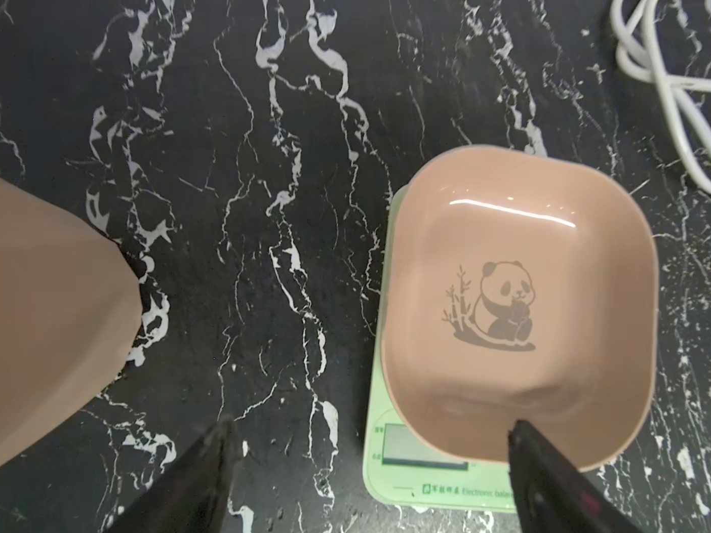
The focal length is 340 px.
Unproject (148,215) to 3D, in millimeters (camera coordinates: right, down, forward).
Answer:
(-133, -32, 227)

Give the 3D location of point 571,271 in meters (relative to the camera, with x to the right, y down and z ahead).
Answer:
(0.128, 0.002, 0.194)

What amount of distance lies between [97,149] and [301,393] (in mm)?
198

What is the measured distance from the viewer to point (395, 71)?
0.248m

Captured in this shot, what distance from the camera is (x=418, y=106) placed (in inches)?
9.72

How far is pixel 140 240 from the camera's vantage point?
225 mm

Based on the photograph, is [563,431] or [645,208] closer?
[563,431]

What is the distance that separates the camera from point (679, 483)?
238 millimetres

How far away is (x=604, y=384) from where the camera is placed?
0.181 m

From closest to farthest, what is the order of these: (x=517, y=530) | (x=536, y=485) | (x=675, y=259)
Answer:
1. (x=536, y=485)
2. (x=517, y=530)
3. (x=675, y=259)

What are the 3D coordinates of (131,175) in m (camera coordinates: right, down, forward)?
(-0.145, -0.056, 0.228)

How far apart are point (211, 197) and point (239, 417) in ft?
0.437

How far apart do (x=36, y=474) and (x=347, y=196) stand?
23.7 cm

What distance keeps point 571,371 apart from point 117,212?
0.292 metres

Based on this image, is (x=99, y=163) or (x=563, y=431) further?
(x=99, y=163)

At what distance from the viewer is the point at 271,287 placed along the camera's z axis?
0.229 meters

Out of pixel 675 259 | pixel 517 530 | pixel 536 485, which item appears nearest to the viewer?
pixel 536 485

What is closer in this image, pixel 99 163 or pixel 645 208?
pixel 99 163

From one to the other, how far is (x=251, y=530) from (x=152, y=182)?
21.2 centimetres

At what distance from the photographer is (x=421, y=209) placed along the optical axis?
0.183 meters

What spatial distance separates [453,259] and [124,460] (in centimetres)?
22.3

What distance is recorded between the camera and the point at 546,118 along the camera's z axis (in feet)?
0.831

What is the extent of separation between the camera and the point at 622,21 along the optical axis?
0.263 meters
